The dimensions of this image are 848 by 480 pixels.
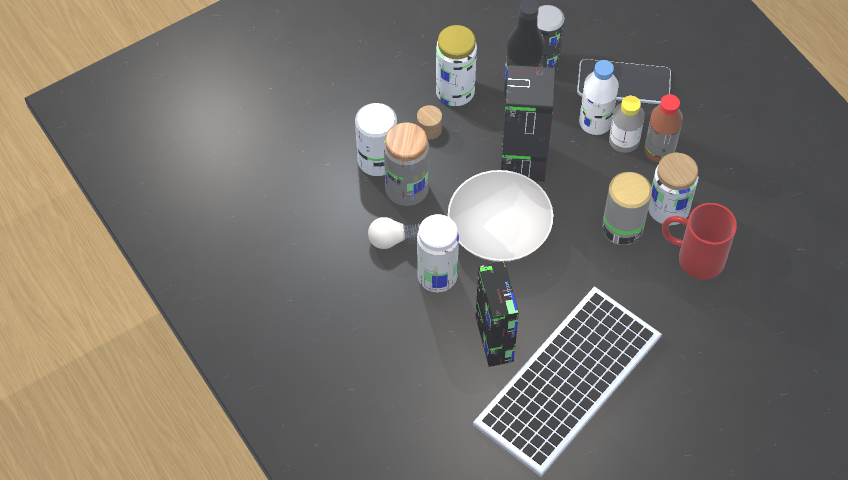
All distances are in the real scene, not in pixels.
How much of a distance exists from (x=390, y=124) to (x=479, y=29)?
0.338 meters

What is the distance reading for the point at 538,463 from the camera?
8.107ft

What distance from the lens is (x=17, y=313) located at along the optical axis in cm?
340.5

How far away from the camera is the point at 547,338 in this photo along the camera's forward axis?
8.501 ft

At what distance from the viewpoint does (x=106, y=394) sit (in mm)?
3316

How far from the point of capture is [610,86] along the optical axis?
268.0 cm

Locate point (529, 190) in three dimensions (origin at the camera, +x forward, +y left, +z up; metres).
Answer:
(2.690, -0.169, 0.079)

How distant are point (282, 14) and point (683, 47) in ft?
2.268

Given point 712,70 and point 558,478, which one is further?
point 712,70

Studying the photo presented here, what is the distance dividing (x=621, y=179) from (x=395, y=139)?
13.95 inches

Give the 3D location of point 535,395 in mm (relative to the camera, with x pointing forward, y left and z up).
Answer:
(2528, -168, -234)

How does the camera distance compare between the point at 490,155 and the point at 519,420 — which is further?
the point at 490,155

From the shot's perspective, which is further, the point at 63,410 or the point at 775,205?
the point at 63,410

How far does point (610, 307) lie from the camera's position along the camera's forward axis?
8.527 ft

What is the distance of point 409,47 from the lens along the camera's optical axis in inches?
112.91

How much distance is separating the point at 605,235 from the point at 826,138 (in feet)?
1.381

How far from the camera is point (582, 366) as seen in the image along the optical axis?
2.549 meters

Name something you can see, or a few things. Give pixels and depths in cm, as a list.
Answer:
- can [626,208]: 257.3 cm
- bulb [390,232]: 263.3 cm
